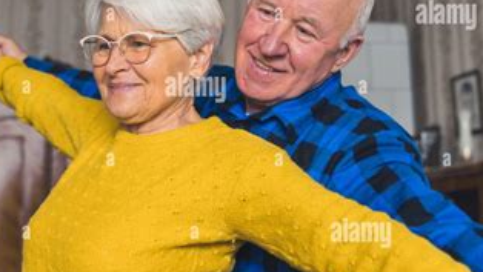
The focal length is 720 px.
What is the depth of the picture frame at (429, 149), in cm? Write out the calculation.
Opposite edges: (428, 125), (432, 167)
Actual size ≈ 13.6 cm
Size in the image = √((432 − 428)² + (167 − 125)²) = 42 px
Distance = focal length × actual size ÷ size in the image = 720 × 13.6 ÷ 42 = 233.1 cm
